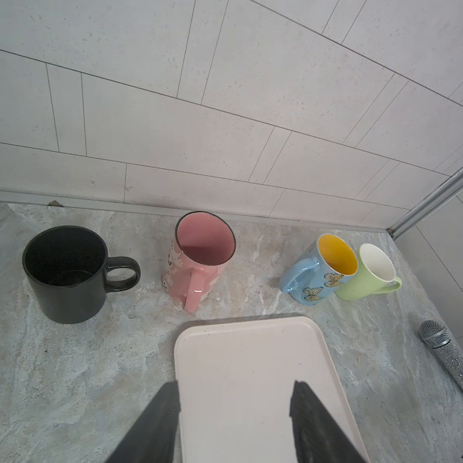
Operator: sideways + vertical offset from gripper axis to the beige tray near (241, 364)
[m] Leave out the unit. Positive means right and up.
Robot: [0.006, -0.238]
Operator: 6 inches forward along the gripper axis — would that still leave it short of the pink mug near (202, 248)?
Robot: Yes.
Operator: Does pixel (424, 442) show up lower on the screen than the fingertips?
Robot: Yes.
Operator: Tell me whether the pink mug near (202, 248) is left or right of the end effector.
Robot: left
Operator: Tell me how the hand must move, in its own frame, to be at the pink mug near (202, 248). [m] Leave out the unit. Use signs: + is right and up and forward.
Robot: [-0.055, -0.104, 0.299]
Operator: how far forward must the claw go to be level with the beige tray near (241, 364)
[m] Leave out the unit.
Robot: 0.207
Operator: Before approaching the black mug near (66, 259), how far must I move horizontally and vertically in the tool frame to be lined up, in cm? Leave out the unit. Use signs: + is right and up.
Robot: [-22.4, -8.3]
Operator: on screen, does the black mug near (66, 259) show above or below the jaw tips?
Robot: Above.
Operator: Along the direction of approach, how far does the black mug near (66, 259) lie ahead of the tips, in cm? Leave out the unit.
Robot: 23.3
